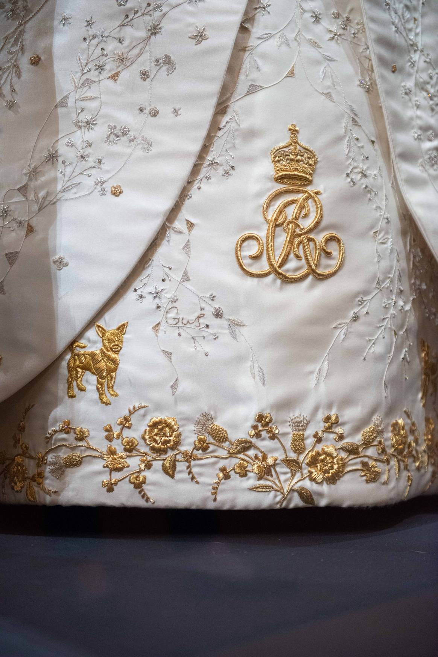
How far does the gold embroidered crown lie from the point of view of this shot (centimetres)? Digits only.
84.2
camera to the gold embroidered rose at pixel column 325, row 465 distance pls
In centimetres, please. Digits only.
81.7
Tell me the distance between the camera and the spot at column 327, row 175. In centimetres, please. Digits only.
85.5
